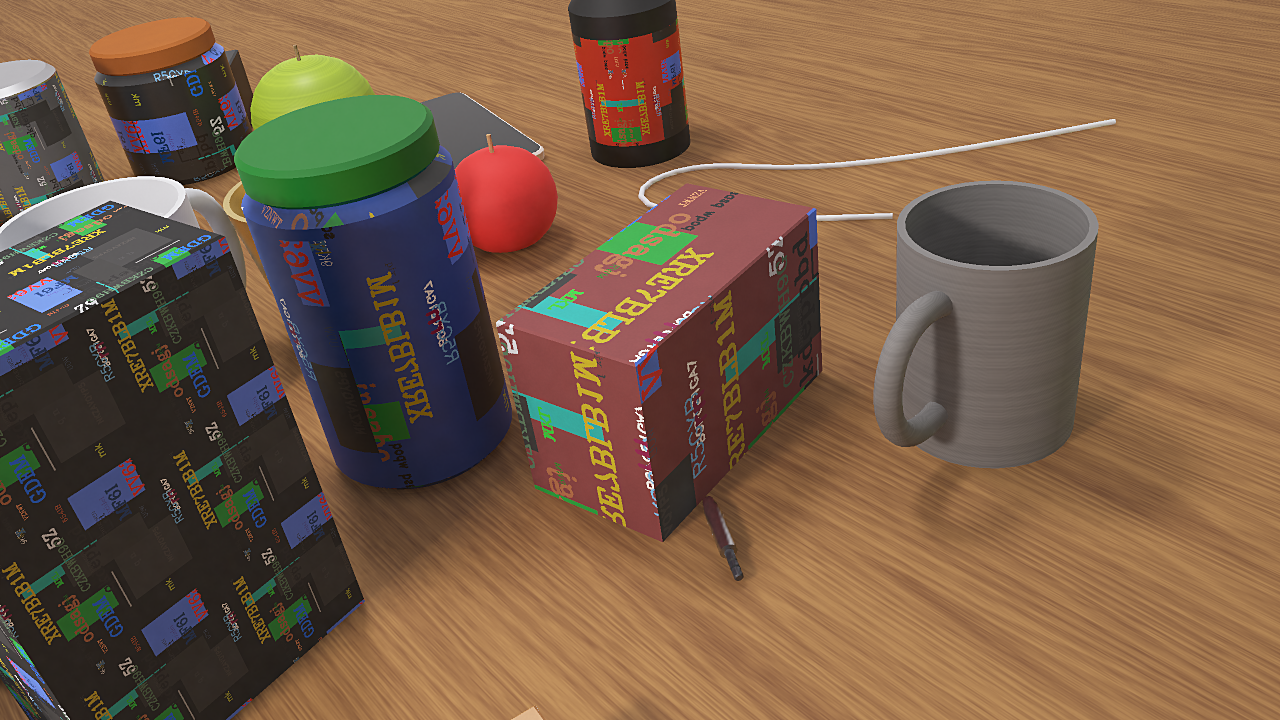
What depth would a depth sensor at the camera report for pixel column 1076, row 171?
A) 60.8 cm
B) 385.9 cm
C) 208.4 cm
D) 112.6 cm
Answer: A
I need to know if the plug at pixel column 722, row 535 is closer than 20 cm to the camera.
A) No
B) Yes
Answer: A
Would you say the mug at pixel column 987, row 323 lies more than 20 cm from where the camera is?
A) No
B) Yes
Answer: B
Based on this photo, what's the distance between the jar at pixel column 171, row 99 and the plug at pixel column 722, row 535?
A) 26.5 cm
B) 53.8 cm
Answer: B
How much distance separates the camera from pixel column 871, row 360?
A) 27.9 cm
B) 83.4 cm
C) 48.2 cm
D) 144.3 cm
Answer: C
distance the mug at pixel column 987, row 323 and pixel column 871, row 360
A) 21.1 cm
B) 10.7 cm
C) 2.7 cm
D) 5.4 cm
Answer: B
Please give distance of pixel column 791, row 393 from pixel column 1076, row 171.
A) 52.5 cm
B) 13.4 cm
C) 26.5 cm
Answer: C
